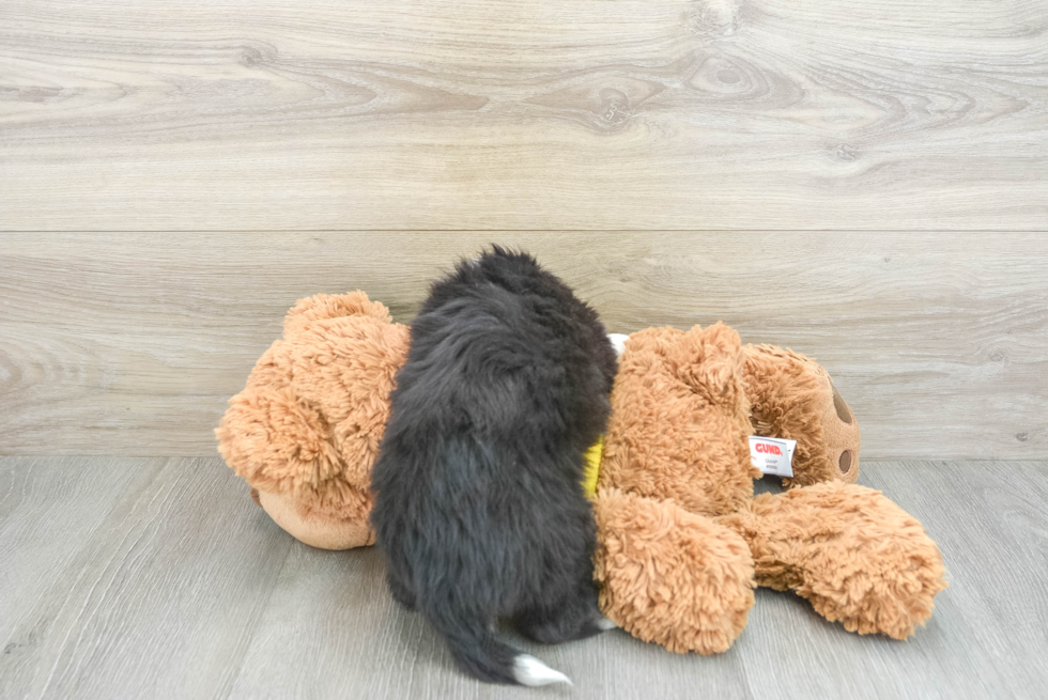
1. What's the depth to pixel (x=98, y=96), in centimeters? No need to be exact. Answer in JSON.
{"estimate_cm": 64}
2. So how far away from us is the teddy bear plush toy in this picture, in centimeters? No need to be exact. Answer in JSON.
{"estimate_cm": 57}
3. Please determine how far apart the black fluffy puppy at (x=496, y=465) and the teddy bear plush toy at (x=633, y=473) are. Measure in centimeters. No need to be exact. Answer in JSON.
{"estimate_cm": 11}
4. How far into the scene is the black fluffy puppy, counting from the camera, in centimeters? No need to be exact. Answer in JSON.
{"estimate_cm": 50}
5. the depth at pixel (x=948, y=379), in centimeters? No need to be exact. Answer in JSON.
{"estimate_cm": 71}
6. the depth at pixel (x=753, y=165), in centimeters? No need to be exact. Answer in JSON.
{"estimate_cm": 65}
